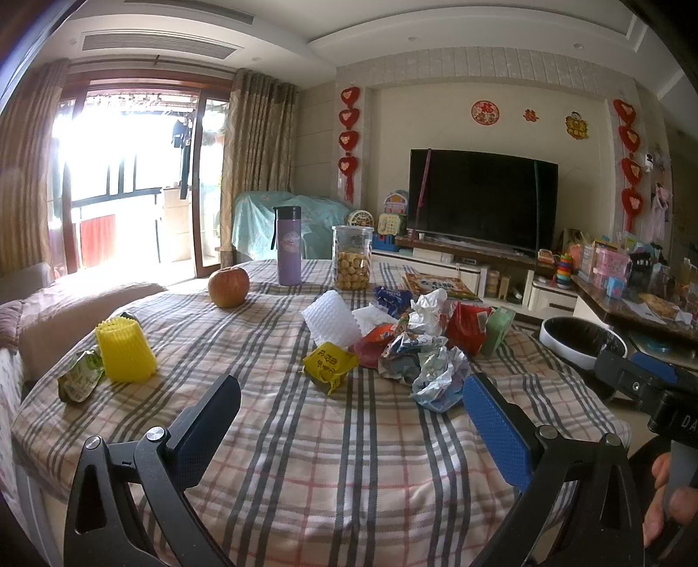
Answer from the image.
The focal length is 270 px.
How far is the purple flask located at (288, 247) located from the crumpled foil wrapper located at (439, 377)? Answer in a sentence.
It comes to 0.494 m.
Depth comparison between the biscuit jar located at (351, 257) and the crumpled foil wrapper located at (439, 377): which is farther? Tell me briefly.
the biscuit jar
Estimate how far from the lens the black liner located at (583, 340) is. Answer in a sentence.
Its depth is about 0.427 m.
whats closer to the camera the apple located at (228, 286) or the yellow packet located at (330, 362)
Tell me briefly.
Closer: the yellow packet
